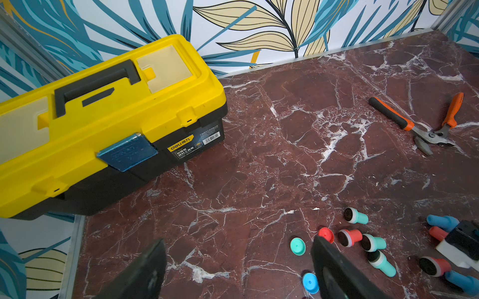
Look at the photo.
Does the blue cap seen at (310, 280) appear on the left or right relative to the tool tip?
right
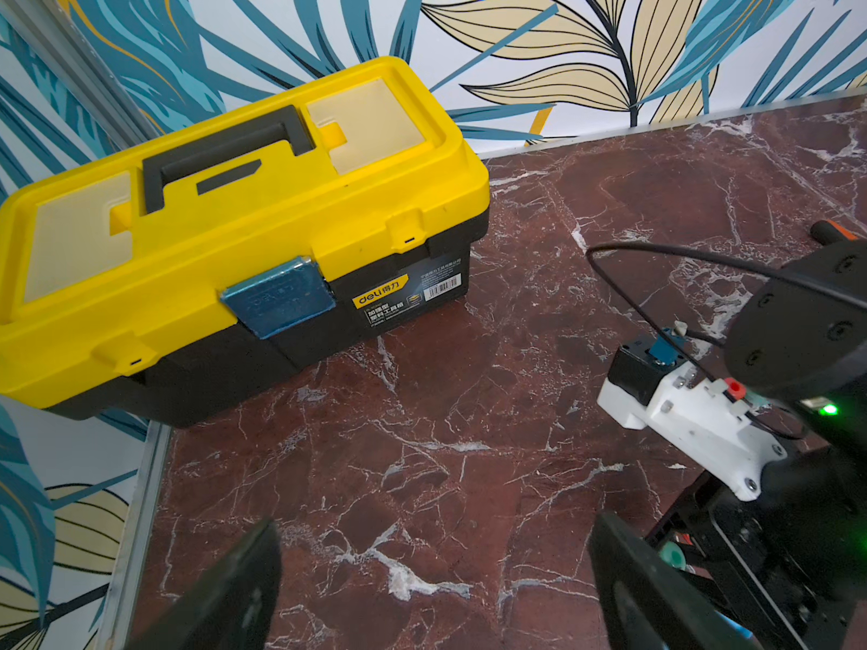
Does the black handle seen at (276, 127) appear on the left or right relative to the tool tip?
left
